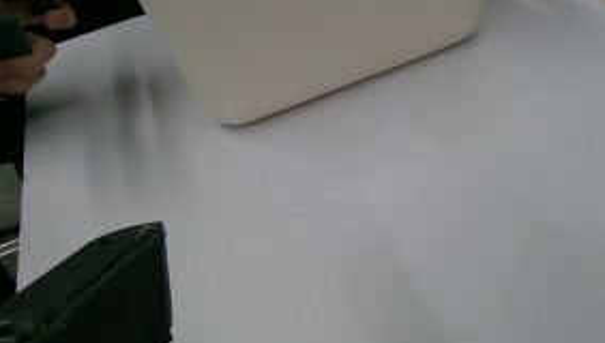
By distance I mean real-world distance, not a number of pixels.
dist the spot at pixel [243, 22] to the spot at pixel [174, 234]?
14.5 cm
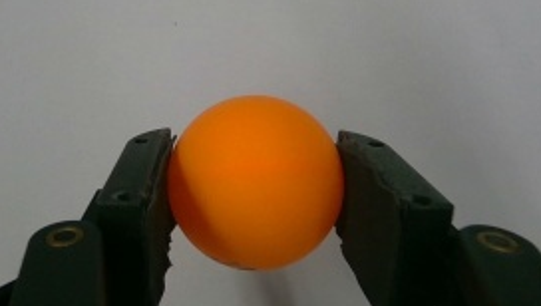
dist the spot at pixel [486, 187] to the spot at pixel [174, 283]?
11.2 cm
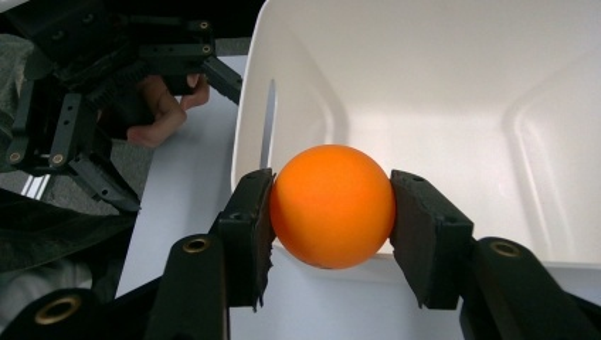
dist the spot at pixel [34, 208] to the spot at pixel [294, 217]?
61.8 cm
